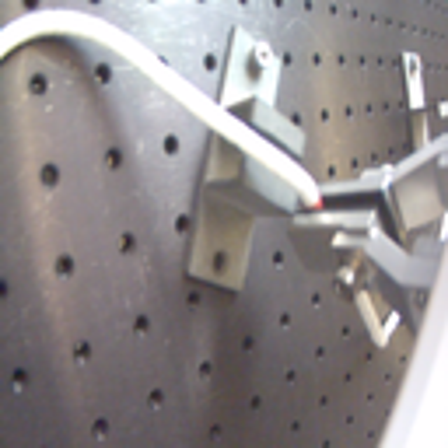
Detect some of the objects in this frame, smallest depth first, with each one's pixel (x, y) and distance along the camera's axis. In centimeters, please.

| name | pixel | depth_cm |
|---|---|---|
| gray metal bracket | [236, 190] | 13.8 |
| silver metal screw | [264, 54] | 16.3 |
| gray metal bracket | [411, 61] | 26.3 |

